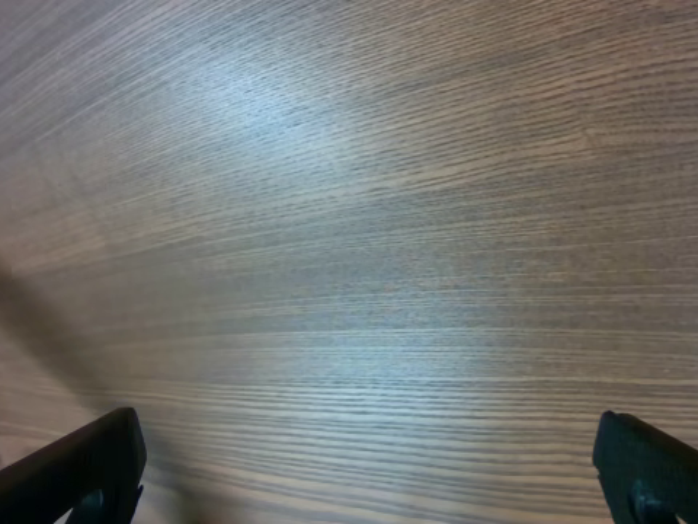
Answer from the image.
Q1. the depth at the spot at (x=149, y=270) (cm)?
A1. 38 cm.

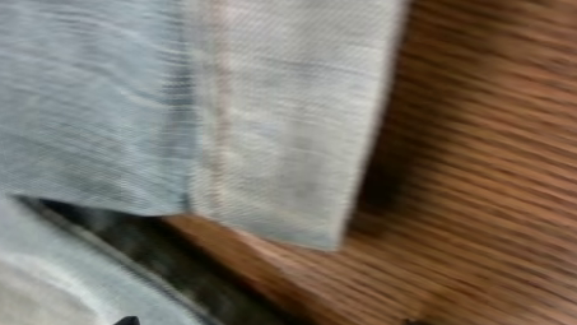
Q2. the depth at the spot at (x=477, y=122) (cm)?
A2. 8 cm.

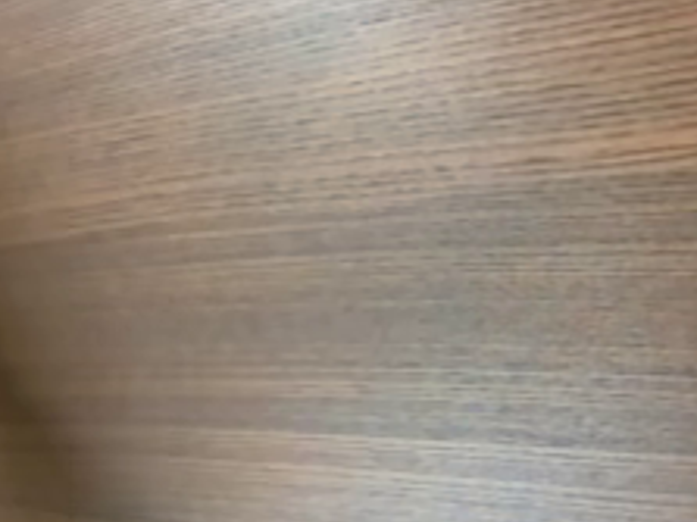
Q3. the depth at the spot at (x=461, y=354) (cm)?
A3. 31 cm.

